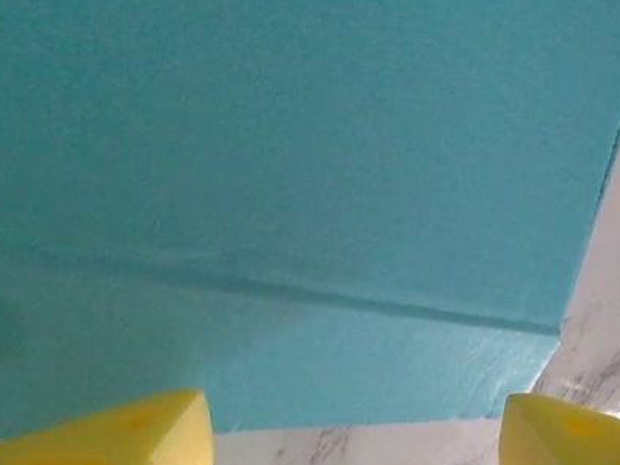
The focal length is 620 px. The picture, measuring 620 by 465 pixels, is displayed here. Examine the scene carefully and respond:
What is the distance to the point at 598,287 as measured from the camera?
23.1 cm

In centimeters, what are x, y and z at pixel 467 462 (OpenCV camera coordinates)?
(5.3, 7.7, 20.2)

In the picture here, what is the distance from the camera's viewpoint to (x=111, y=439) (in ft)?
0.252

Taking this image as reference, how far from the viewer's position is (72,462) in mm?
73

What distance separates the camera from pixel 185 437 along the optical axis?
0.275ft

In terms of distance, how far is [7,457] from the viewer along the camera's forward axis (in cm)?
7.3

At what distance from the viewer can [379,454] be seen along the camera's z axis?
0.173 meters

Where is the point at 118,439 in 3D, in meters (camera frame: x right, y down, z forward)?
(-0.023, 0.025, 0.077)

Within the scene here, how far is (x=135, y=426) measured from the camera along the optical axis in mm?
81

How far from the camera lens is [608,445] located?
0.233 feet

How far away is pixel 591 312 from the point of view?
23.2cm
